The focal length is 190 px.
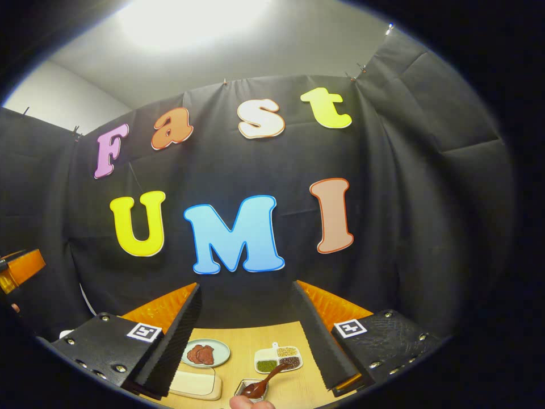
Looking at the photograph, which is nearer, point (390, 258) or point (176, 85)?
point (390, 258)

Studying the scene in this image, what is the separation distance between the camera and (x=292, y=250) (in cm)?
60.6

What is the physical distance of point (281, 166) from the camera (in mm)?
651

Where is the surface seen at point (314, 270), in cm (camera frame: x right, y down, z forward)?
(15.8, 26.4, 60.7)

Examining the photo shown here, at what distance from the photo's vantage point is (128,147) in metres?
0.621

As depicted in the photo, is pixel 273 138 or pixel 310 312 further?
pixel 273 138

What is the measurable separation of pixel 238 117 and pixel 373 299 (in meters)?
1.079

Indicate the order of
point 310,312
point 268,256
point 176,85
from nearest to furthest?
point 310,312 < point 268,256 < point 176,85

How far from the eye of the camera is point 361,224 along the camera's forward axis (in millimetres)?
645

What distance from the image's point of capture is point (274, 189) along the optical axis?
635 millimetres

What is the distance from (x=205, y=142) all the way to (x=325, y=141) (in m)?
0.483

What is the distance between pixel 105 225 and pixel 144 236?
25.7 cm

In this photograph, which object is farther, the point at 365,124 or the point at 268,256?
the point at 365,124

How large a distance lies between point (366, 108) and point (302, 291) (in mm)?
981

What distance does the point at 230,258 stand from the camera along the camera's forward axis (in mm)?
589

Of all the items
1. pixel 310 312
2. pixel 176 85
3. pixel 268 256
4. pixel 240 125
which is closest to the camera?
pixel 310 312

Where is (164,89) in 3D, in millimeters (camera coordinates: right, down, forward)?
(-953, -1277, 1165)

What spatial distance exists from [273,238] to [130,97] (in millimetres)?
1986

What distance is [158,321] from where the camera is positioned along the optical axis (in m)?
0.066

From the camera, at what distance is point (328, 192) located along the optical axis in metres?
0.641

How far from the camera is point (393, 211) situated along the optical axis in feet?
2.098

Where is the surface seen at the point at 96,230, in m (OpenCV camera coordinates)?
(-0.839, 0.144, 0.554)

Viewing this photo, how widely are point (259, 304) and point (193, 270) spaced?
288 millimetres
